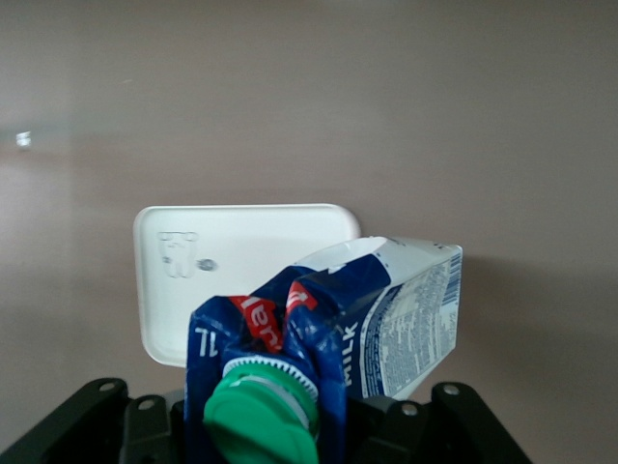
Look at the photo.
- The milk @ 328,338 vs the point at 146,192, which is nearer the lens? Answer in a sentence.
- The milk @ 328,338 is closer.
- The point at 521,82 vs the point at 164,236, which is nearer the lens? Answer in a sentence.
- The point at 521,82 is closer.
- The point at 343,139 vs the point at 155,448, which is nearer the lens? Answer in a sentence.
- The point at 155,448 is closer.
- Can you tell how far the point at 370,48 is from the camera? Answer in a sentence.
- It's about 40.9cm away.
